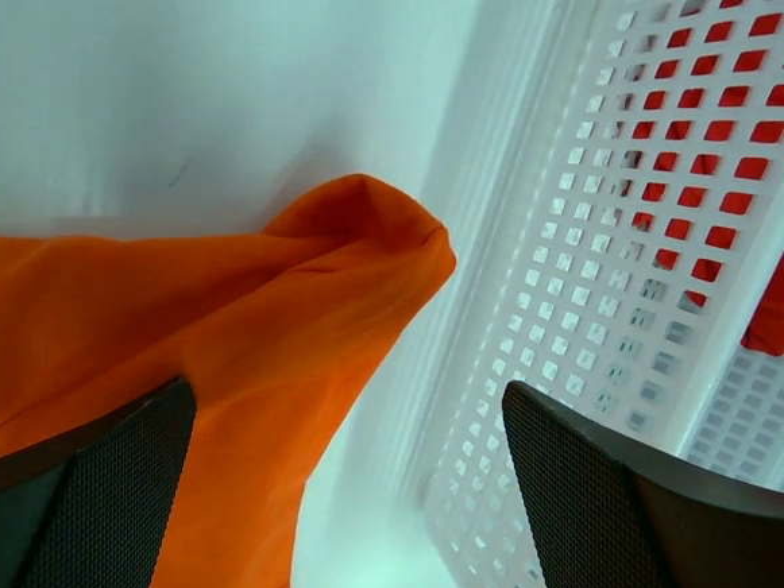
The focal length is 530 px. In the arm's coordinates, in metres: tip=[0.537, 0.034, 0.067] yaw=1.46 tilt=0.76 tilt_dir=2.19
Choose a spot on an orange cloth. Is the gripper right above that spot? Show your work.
Orange cloth: at (45, 333)
Going straight down, the gripper lands at: (323, 372)
Offset right in the image ≈ -0.067 m
Offset up in the image ≈ 0.021 m
Image right, in the arm's axes = (cos(yaw), sin(yaw)) = (cos(1.46), sin(1.46)) = (0.111, 0.994)
Image up, in the arm's axes = (-sin(yaw), cos(yaw)) = (-0.994, 0.111)
Move = offset right × image right + offset up × image up = -0.067 × (0.111, 0.994) + 0.021 × (-0.994, 0.111) = (-0.028, -0.064) m
New position = tip + move = (0.537, 0.034) + (-0.028, -0.064) = (0.509, -0.030) m
Length of the move = √((-0.028)² + (-0.064)²) = 0.070 m
Lined up (within 0.02 m)? 0.070 ≥ 0.02, so no
